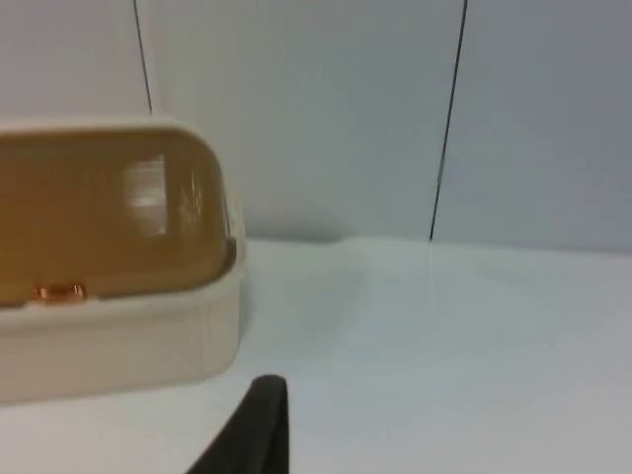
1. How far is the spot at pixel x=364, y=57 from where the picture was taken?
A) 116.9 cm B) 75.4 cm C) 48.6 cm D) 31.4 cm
B
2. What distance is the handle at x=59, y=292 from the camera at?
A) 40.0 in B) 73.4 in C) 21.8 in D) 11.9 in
C
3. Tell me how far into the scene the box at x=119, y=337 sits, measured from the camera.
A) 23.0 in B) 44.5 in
A
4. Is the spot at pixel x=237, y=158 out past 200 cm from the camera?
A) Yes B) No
B
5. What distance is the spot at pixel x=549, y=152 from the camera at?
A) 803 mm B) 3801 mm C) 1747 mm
A
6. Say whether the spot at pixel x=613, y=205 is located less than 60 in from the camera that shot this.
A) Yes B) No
A
